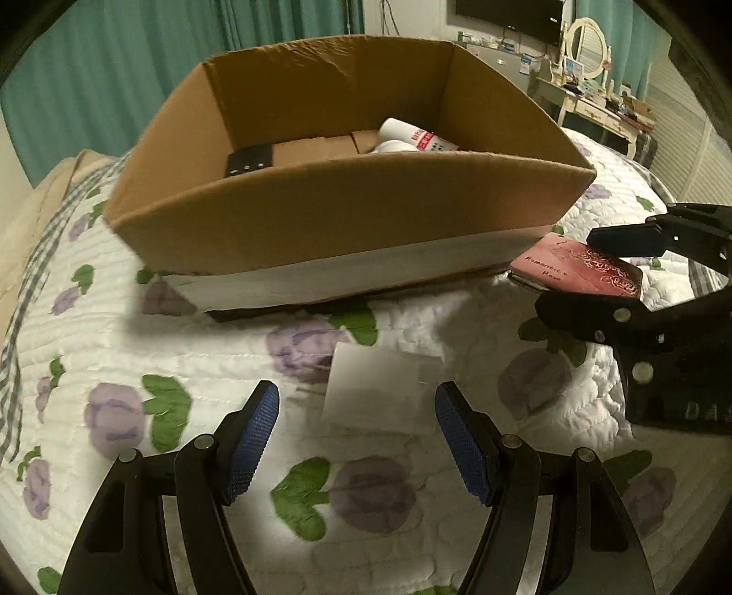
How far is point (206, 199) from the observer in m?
0.072

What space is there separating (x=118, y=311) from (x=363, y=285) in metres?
0.180

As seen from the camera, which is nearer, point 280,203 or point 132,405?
point 280,203

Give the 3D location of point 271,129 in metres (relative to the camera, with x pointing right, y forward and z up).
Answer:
(-0.078, 0.212, 0.170)

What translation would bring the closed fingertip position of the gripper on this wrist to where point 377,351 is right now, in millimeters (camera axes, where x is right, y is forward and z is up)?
(11, 0, 17)

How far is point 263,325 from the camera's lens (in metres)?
0.157

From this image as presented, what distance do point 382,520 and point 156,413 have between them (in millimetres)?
126

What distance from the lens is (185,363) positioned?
138mm

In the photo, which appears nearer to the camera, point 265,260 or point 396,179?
point 396,179

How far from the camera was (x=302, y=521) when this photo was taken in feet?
0.343

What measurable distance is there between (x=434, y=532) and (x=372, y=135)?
306 mm

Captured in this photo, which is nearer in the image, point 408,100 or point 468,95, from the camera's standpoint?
point 468,95

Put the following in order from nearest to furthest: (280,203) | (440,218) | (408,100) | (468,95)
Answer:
(280,203) → (440,218) → (468,95) → (408,100)

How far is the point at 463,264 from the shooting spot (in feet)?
0.484

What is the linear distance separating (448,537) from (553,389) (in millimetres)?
96

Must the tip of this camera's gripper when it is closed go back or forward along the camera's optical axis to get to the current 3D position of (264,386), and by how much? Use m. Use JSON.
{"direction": "back", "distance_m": 0.022}

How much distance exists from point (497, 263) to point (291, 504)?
17.6cm

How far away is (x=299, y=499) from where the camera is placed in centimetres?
11.2

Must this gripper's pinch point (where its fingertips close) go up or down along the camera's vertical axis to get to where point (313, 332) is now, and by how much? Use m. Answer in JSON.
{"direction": "up", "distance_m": 0.024}

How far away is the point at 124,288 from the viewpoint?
0.166m

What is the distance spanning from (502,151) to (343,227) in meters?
0.148

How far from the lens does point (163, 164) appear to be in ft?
0.342

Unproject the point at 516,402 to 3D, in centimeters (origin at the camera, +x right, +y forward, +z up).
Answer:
(8.6, 12.8, -4.7)

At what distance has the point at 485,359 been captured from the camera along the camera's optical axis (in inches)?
5.51

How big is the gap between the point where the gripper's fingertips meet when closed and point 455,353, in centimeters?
5.9

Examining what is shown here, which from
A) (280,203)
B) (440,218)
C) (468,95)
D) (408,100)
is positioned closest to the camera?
(280,203)

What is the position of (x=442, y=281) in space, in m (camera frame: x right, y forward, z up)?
(0.053, 0.167, 0.020)
